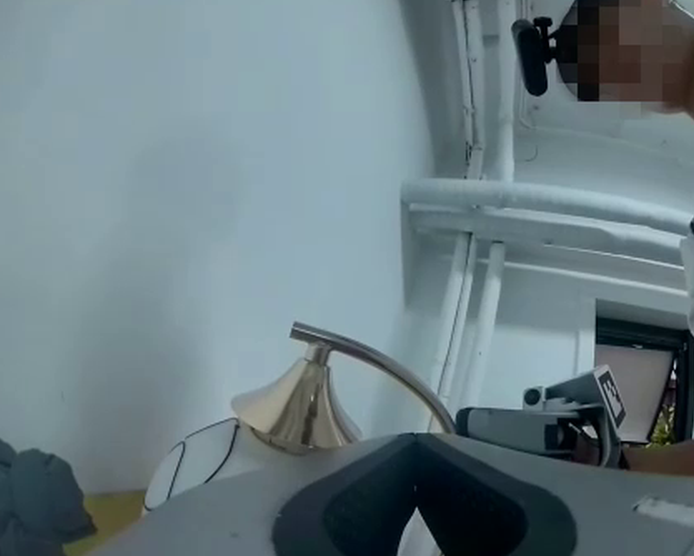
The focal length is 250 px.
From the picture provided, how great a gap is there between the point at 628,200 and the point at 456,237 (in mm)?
965

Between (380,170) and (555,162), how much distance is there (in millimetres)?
1471

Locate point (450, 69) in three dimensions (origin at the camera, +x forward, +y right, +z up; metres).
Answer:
(1.505, 0.687, 1.605)

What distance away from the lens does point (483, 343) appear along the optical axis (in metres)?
1.06

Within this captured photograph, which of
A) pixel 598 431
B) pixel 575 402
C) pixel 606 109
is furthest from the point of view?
pixel 606 109

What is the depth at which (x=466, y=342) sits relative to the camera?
112.1 centimetres

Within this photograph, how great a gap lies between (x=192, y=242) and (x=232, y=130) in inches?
9.63

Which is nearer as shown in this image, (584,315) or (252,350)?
(252,350)

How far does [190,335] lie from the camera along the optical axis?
1.562 ft

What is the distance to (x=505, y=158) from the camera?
3.720 feet

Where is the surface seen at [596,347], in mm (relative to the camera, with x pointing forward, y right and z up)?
(1098, 1604, -435)

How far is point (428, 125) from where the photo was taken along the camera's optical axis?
1.50 meters

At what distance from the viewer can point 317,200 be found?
76.8 cm

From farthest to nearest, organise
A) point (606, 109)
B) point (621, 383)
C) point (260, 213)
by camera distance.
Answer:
point (606, 109), point (621, 383), point (260, 213)

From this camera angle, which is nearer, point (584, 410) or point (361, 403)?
point (584, 410)

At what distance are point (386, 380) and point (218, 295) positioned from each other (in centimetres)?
106.8

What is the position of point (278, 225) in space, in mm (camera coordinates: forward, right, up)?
(657, -178, 135)

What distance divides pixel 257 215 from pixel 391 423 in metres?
1.18

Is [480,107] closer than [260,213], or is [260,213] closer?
[260,213]

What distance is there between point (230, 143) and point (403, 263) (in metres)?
1.11

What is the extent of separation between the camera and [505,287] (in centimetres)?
129.9

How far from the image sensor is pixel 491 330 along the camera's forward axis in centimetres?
108.1

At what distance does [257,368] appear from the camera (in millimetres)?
634
